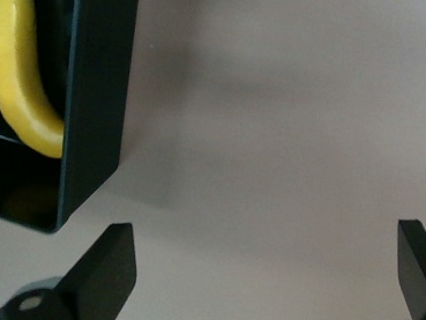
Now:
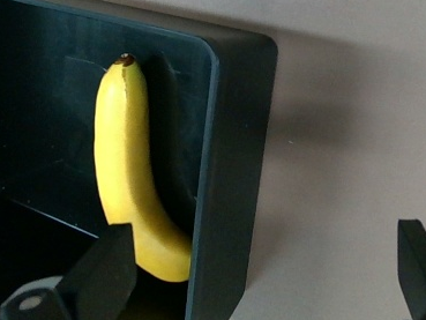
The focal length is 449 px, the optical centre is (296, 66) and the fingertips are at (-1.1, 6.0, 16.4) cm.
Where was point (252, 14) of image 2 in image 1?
out of view
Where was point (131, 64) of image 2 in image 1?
out of view
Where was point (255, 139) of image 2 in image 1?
[123, 41]
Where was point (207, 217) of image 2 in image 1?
[76, 104]
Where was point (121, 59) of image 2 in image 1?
out of view
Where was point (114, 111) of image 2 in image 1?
[5, 19]
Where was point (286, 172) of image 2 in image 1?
[151, 73]
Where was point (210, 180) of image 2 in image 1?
[78, 73]
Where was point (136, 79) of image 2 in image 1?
out of view
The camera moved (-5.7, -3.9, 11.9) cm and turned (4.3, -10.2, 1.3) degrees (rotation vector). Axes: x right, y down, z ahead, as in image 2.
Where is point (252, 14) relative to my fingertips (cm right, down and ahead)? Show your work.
Match in image 1: out of view, so can't triangulate
Depth: about 32.7 cm
Right of the camera = (x - centre x) * depth / focal length = (252 - 296) * 32.7 / 449 = -3.2 cm
Down from the camera = (y - centre y) * depth / focal length = (14 - 66) * 32.7 / 449 = -3.8 cm
From the fingertips = (right, down, depth) - fingertips = (-3.2, -3.8, 32.7) - (-1.1, 6.0, 16.4) = (-2.1, -9.8, 16.3) cm
Would the fingertips close on that exact spot? no
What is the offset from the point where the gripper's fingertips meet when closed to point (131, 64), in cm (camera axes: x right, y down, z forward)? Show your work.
Match in image 1: out of view, so can't triangulate
Depth: about 34.6 cm
Right of the camera = (x - centre x) * depth / focal length = (131 - 296) * 34.6 / 449 = -12.7 cm
Down from the camera = (y - centre y) * depth / focal length = (64 - 66) * 34.6 / 449 = -0.2 cm
From the fingertips = (right, down, depth) - fingertips = (-12.7, -0.2, 34.6) - (-1.1, 6.0, 16.4) = (-11.6, -6.2, 18.2) cm
Would the fingertips close on that exact spot? no
